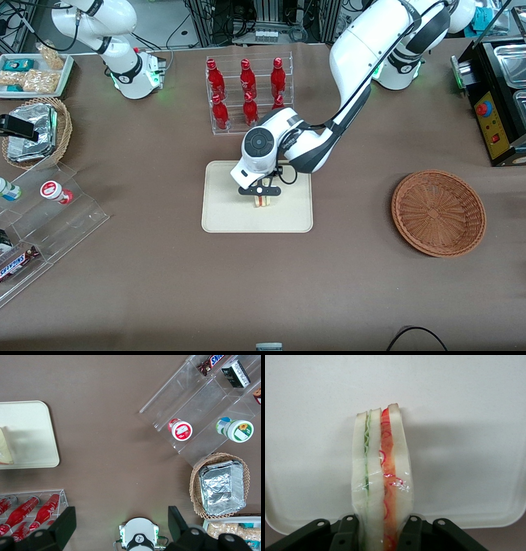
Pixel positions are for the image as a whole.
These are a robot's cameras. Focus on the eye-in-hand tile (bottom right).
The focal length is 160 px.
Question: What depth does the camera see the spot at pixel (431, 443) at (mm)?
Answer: That's 203 mm.

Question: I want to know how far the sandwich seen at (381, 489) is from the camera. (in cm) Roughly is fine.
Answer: Approximately 11 cm.

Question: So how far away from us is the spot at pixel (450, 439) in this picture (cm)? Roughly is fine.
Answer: The depth is 20 cm.

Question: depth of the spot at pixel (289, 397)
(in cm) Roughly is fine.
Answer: Estimated at 18 cm.

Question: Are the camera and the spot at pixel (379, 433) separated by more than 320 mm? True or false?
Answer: false

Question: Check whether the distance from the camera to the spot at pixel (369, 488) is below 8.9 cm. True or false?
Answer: false

